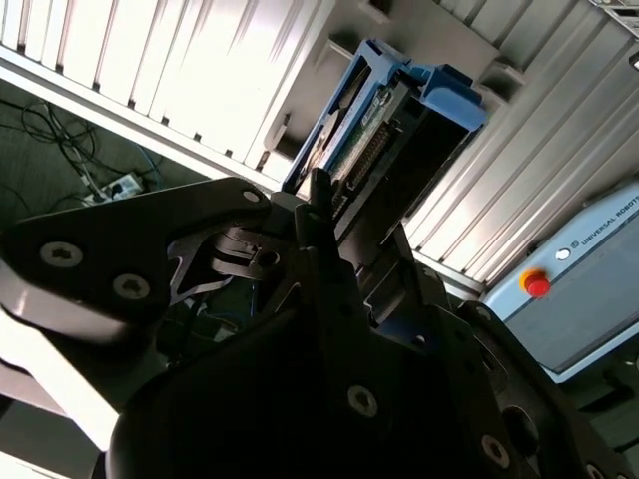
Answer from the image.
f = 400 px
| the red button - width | 3.6 cm |
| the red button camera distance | 50.5 cm |
